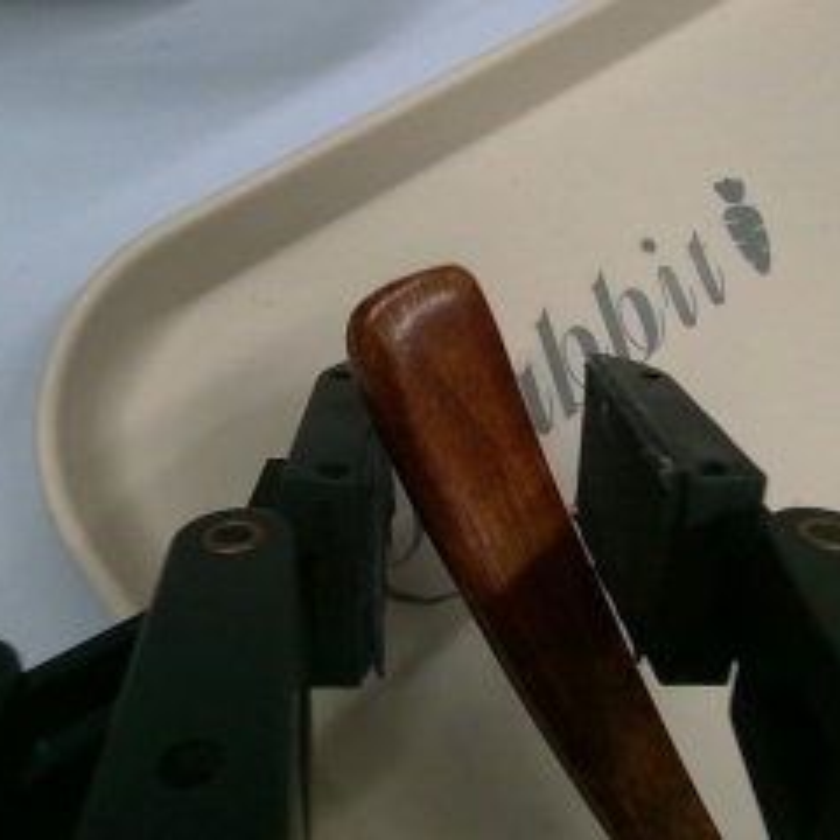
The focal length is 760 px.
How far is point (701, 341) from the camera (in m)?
0.133
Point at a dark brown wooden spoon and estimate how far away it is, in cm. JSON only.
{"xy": [428, 358], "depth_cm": 7.7}
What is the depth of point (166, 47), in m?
0.132
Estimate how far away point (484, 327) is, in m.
0.080
